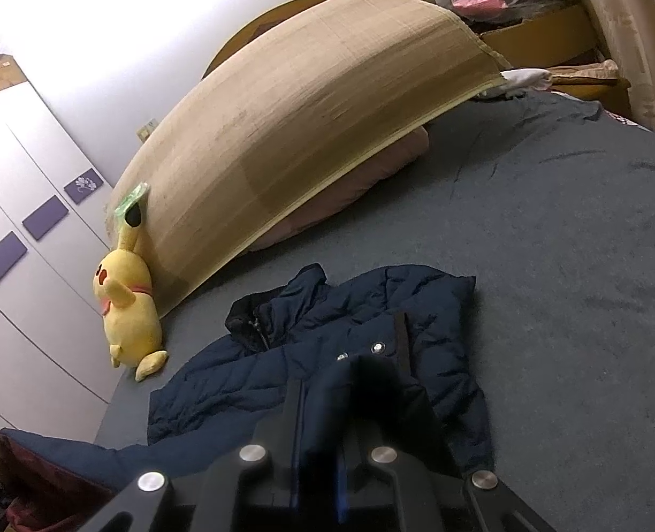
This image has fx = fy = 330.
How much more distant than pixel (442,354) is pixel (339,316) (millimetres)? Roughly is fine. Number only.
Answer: 141
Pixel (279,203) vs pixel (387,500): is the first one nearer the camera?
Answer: No.
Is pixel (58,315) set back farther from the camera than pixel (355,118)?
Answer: Yes.
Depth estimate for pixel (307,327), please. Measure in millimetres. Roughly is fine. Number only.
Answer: 429
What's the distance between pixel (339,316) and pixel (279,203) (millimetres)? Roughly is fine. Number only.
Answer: 337
